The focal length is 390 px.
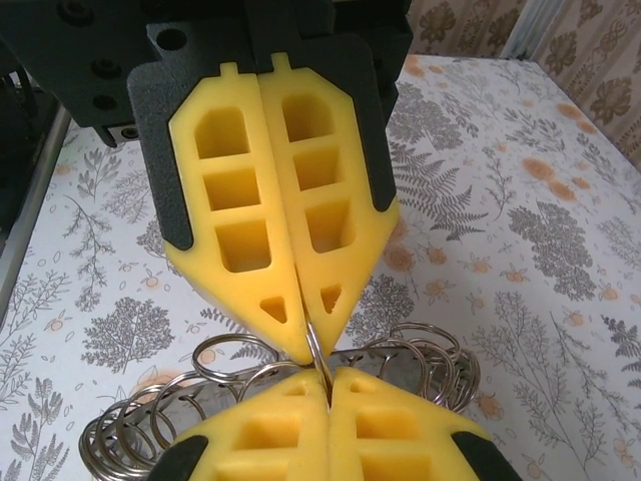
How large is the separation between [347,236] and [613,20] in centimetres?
73.1

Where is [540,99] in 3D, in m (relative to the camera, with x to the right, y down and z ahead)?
(0.339, -0.220, 0.605)

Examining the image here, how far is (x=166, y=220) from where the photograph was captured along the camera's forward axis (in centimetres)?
8.0

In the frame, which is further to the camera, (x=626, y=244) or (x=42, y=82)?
(x=626, y=244)

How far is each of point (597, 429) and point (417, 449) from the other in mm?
328

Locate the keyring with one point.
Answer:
(425, 357)

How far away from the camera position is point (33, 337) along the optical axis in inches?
11.04

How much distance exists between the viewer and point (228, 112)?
0.08 meters

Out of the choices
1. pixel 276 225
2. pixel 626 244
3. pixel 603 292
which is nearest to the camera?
pixel 276 225

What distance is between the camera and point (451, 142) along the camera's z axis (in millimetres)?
500

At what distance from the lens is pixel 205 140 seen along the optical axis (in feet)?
0.28

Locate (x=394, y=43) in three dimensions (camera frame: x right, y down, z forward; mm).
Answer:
(22, -61, 120)

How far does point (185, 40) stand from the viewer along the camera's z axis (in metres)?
0.08

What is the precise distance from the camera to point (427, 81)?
0.59 m

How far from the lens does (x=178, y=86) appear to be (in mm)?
80

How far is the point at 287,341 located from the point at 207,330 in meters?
0.24

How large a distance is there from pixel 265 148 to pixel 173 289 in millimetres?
269

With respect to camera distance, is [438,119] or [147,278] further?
[438,119]
